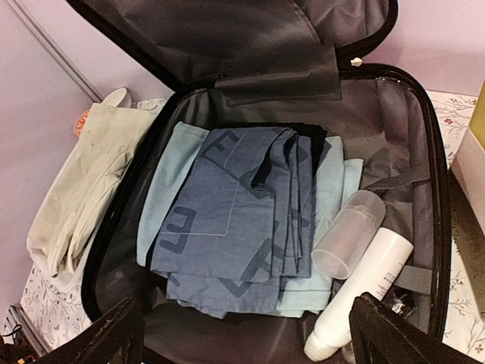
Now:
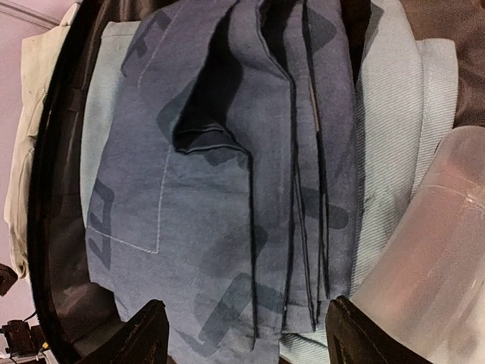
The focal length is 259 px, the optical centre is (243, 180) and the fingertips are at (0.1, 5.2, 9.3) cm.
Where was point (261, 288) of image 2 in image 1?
[275, 246]
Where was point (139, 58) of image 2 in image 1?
[220, 151]
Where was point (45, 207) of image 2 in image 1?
[116, 222]
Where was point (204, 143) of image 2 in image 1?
[260, 188]
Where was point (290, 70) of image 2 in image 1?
[290, 168]
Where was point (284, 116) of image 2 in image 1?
[287, 183]
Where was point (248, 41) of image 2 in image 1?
[278, 155]
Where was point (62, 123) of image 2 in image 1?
[141, 172]
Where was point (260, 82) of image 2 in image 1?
[279, 171]
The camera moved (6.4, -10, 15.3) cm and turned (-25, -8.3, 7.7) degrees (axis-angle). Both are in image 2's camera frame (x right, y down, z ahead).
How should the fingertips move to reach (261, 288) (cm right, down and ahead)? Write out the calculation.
In image 1: (275, 246)
Lens distortion: small
Without the rotation = (275, 246) rotated by (25, 8.3, -7.7) degrees = (315, 124)
Shift in y = 124 − 288 = -164 px
Pixels from centre = 124 − 180 = -56 px
Depth = (focal length × move down − pixels from centre × move ahead) ÷ shift = (259 × (-10) − (-56) × 15.3) ÷ (-164) = (-2590 − (-856.8)) ÷ (-164) = -1733.2 ÷ (-164) = 10.6 cm
Right of the camera ≈ 0.7 cm
Down from the camera ≈ 4.6 cm
From the fingertips = (right, down, depth) − fingertips = (0.7, 4.6, 10.6) − (0.1, 5.2, 9.3) = (0.6, -0.6, 1.3) cm
Would the fingertips close on that exact spot? maybe
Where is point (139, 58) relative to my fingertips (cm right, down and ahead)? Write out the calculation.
In image 1: (220, 151)
Lens distortion: too large to triangulate
Depth by eye ≈ 13.6 cm
Right of the camera ≈ -6.4 cm
Down from the camera ≈ -7.4 cm
From the fingertips = (right, down, depth) − fingertips = (-6.4, -7.4, 13.6) − (0.1, 5.2, 9.3) = (-6.5, -12.6, 4.3) cm
Would the fingertips close on that exact spot? no
